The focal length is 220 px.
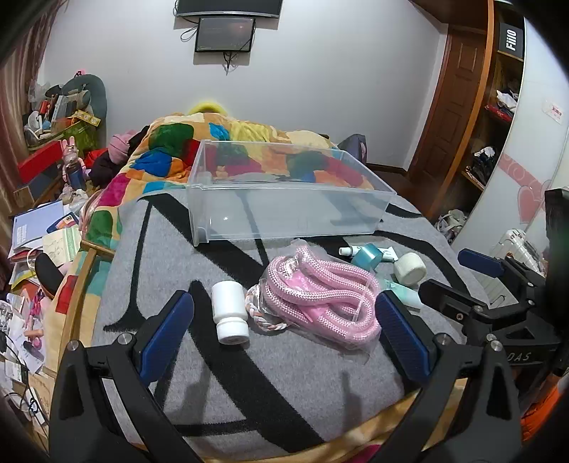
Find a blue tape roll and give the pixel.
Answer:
(366, 256)

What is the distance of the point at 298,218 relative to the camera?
0.833 ft

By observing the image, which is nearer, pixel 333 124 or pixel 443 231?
pixel 443 231

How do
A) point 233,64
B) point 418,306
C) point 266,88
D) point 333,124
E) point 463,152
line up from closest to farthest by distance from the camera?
point 418,306, point 463,152, point 233,64, point 266,88, point 333,124

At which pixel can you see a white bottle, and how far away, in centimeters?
(229,313), 15.6 centimeters

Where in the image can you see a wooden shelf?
(498, 118)

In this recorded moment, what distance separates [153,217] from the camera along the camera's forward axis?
0.255 meters

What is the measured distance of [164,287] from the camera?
18.5cm

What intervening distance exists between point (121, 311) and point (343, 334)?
20.1 centimetres

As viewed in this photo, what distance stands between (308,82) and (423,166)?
151.7 centimetres

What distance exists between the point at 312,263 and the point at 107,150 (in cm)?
105.7

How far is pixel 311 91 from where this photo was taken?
1.529 meters

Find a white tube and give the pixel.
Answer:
[386, 253]

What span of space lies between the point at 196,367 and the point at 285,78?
181.3 cm

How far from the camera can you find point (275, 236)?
265mm

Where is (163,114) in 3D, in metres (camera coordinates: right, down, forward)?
(-0.935, -0.892, 1.321)

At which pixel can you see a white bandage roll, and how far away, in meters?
(409, 269), 0.219 meters

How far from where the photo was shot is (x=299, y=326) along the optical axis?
0.575 feet

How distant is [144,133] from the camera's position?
0.704m

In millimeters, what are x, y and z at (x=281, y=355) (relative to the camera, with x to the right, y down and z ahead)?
(-3, 103, 159)

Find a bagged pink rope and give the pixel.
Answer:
(317, 299)

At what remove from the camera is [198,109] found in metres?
1.381

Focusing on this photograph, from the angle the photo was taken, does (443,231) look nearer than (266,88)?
Yes
